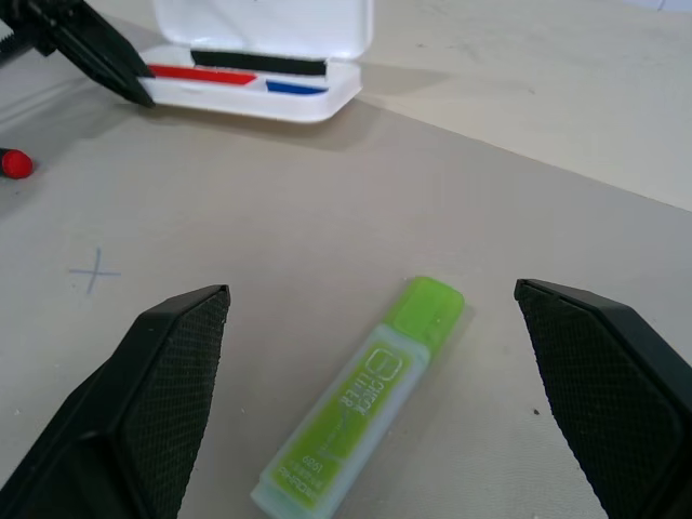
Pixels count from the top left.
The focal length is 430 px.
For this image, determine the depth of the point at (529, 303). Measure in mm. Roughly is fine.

98

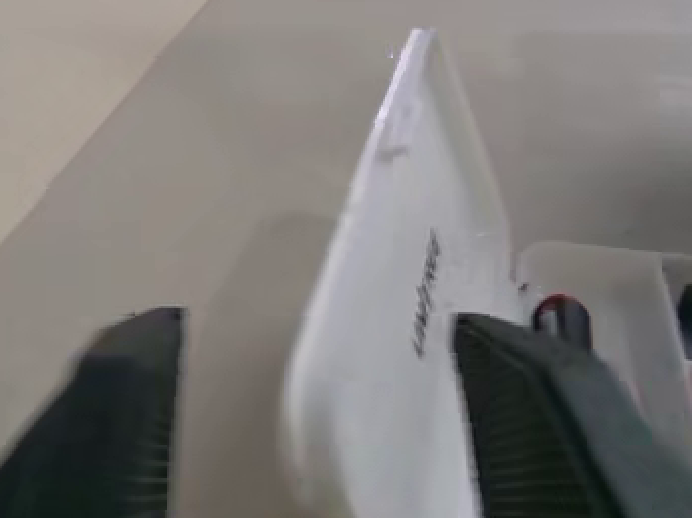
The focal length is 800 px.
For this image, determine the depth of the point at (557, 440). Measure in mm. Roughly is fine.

73

